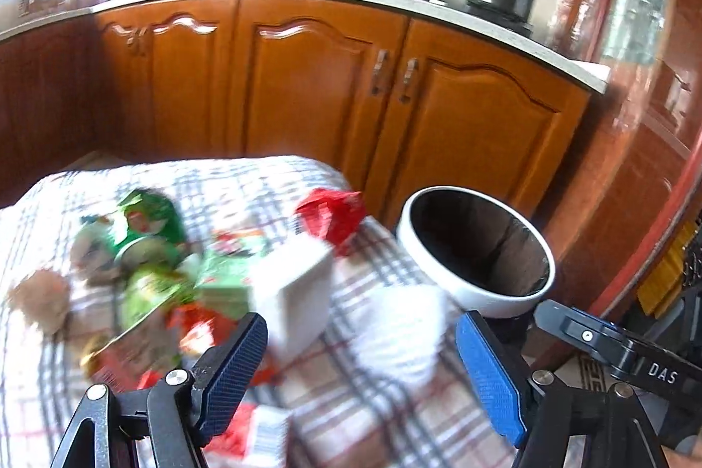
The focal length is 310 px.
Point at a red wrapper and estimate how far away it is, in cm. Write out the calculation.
Position in the image: (332, 216)
Edge pixels: (301, 200), (358, 229)
Apparent size = √((358 - 301)² + (229 - 200)²) = 64 px
Real size ≈ 5.9 cm
Distance from the camera = focal length · real size / apparent size = 310 · 5.9 / 64 = 28.6 cm
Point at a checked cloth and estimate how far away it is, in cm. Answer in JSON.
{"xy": [384, 447], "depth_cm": 16.6}
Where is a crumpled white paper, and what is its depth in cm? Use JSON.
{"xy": [404, 331], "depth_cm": 18.0}
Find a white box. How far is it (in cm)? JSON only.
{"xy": [294, 301], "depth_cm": 16.8}
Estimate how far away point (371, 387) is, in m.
0.202
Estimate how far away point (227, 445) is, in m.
0.116
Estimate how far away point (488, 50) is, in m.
0.547
